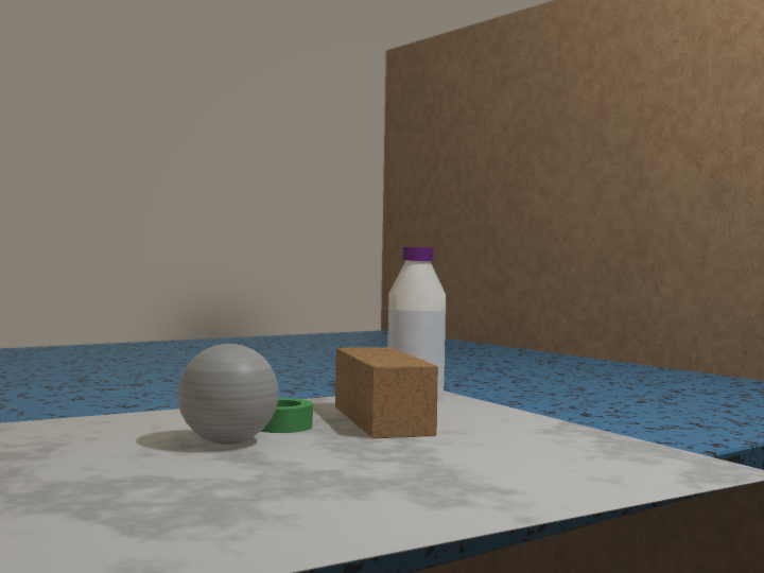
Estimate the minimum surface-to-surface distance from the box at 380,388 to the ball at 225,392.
approximately 72 millimetres

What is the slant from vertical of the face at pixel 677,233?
approximately 0 degrees

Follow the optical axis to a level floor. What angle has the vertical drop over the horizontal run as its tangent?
approximately 2 degrees

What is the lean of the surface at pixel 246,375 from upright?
approximately 28 degrees

